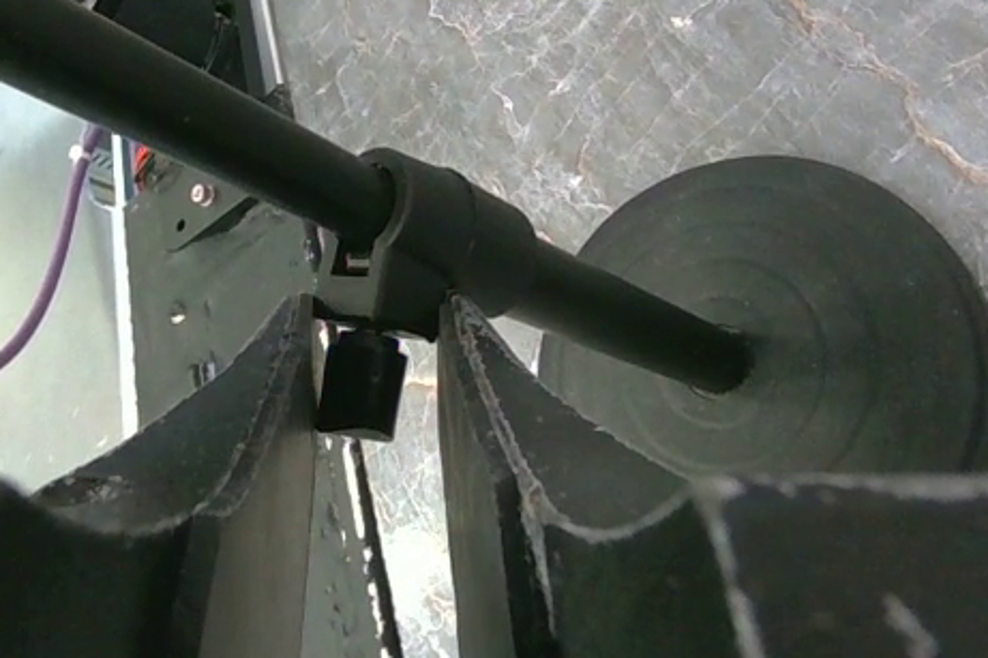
The side-to-side move that centers the gripper on the black joint at x=363, y=363 is 0.2 centimeters left.
